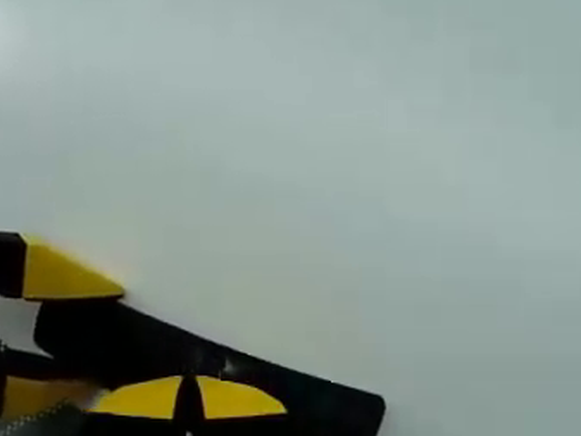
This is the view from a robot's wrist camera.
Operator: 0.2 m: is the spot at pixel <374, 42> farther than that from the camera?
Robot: No.
